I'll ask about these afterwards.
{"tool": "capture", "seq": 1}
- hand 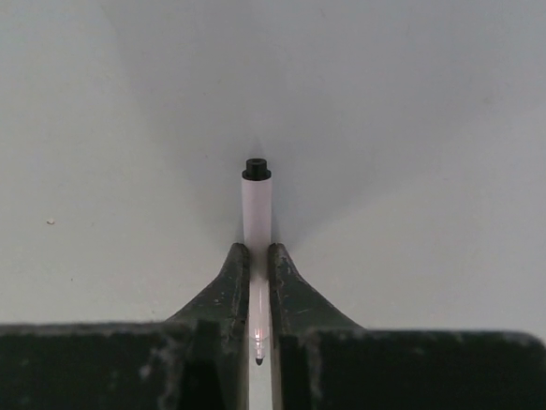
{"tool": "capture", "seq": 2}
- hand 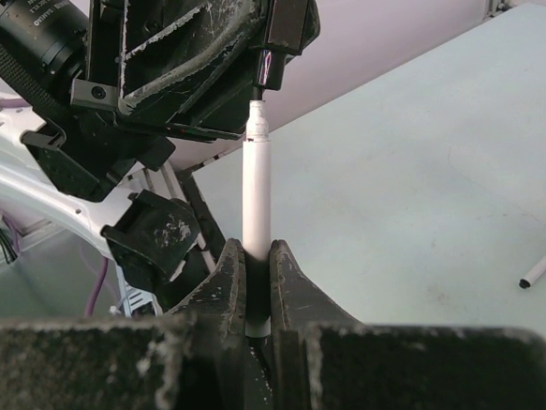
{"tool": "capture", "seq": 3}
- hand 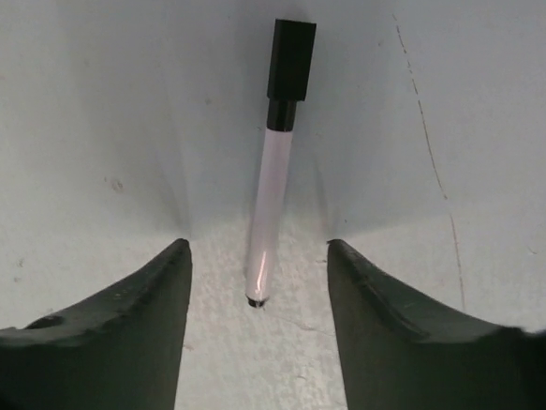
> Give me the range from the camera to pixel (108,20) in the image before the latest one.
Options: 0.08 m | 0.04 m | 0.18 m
0.18 m
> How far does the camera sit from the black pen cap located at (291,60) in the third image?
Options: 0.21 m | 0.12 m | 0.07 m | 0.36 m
0.12 m
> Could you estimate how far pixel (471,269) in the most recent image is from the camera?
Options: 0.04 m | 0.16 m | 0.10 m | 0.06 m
0.16 m
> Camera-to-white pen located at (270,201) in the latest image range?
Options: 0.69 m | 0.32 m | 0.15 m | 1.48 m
0.15 m
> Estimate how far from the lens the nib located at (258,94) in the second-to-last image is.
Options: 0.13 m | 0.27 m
0.13 m
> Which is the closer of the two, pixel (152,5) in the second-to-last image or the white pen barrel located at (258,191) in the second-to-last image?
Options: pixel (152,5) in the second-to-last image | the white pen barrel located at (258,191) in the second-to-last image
the white pen barrel located at (258,191) in the second-to-last image
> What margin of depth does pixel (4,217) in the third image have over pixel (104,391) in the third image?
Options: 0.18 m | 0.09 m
0.09 m
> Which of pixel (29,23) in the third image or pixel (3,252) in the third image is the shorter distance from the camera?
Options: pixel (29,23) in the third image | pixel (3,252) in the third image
pixel (29,23) in the third image
